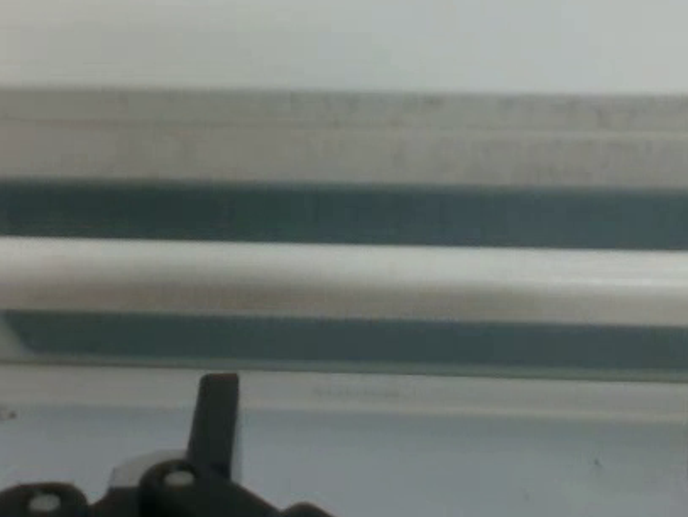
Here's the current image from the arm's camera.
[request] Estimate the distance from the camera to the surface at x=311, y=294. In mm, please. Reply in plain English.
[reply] The camera is 297 mm from the surface at x=311, y=294.
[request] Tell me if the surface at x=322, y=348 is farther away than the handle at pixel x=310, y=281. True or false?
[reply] True
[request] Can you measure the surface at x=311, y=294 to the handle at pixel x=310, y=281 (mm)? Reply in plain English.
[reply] Around 4 mm, point to point.
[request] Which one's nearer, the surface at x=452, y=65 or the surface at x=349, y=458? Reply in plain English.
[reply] The closer one is the surface at x=452, y=65.
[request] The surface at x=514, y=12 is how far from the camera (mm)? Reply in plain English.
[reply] Close to 303 mm.
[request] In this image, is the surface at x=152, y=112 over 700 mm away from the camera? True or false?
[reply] False
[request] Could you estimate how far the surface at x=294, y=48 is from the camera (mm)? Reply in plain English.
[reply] It's about 298 mm away.
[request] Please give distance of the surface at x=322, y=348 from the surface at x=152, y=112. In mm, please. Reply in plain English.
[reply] Approximately 191 mm.
